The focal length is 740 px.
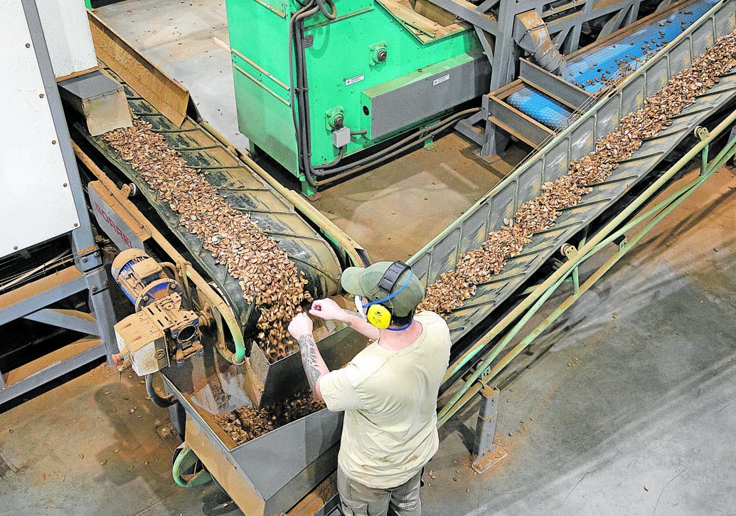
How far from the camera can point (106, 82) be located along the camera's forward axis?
4190 millimetres

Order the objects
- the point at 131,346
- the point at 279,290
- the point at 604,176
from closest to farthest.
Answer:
1. the point at 131,346
2. the point at 279,290
3. the point at 604,176

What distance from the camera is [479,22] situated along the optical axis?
6.02 meters

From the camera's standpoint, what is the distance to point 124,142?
447 centimetres

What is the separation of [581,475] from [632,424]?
20.2 inches

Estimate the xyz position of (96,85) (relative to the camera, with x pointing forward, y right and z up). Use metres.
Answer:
(4.16, -1.53, 0.97)

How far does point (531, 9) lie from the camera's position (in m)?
5.85

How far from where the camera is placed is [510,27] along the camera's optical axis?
5844 mm

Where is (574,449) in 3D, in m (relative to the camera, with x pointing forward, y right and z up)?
(4.20, 1.17, -1.09)

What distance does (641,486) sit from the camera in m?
4.01

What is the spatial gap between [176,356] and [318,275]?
2.73 feet

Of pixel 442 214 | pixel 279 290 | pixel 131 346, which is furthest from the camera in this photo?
pixel 442 214

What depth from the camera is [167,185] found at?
163 inches

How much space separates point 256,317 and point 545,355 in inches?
81.9

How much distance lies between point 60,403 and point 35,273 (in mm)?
829

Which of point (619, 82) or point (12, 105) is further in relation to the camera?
point (619, 82)

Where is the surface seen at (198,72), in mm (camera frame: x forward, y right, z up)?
(7586, -1748, 1902)

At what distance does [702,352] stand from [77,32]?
13.6 ft

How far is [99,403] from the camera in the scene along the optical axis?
14.4 feet

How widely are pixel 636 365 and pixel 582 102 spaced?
2.15 meters

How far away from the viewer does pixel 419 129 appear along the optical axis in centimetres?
655

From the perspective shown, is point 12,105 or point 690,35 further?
point 690,35

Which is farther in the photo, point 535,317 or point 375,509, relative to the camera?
point 535,317
